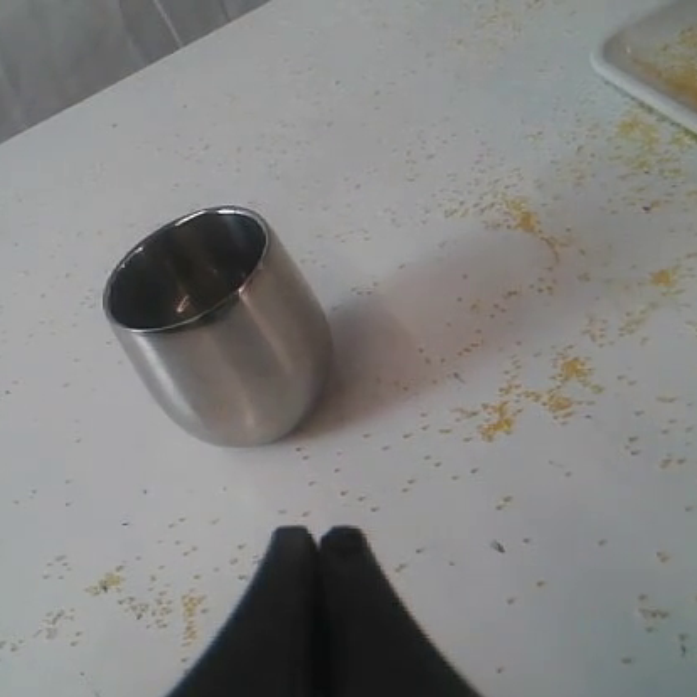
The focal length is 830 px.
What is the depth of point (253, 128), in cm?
52.7
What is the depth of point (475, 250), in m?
0.367
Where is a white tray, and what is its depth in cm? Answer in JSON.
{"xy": [620, 59], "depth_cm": 42.7}
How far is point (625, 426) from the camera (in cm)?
27.5
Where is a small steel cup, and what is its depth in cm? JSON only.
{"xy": [216, 315], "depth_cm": 27.7}
